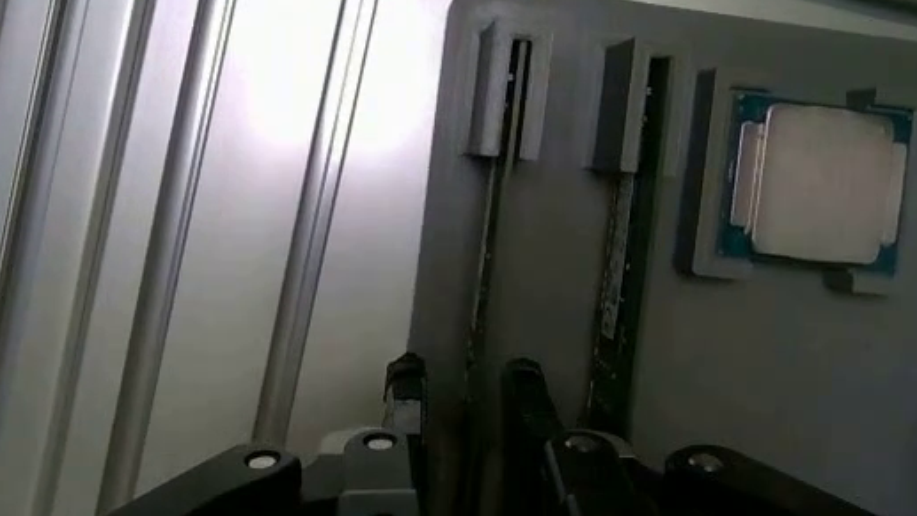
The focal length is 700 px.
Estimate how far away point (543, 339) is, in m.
0.198
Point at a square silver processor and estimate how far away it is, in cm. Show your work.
Location: (822, 169)
Opposite edges: (810, 259), (828, 109)
Span in the image = √((828 − 810)² + (259 − 109)²) = 151 px
True span ≈ 4.2 cm
Depth = focal length × true span / span in the image = 700 × 4.2 / 151 = 19.5 cm
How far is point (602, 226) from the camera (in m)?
0.199
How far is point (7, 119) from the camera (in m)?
0.193
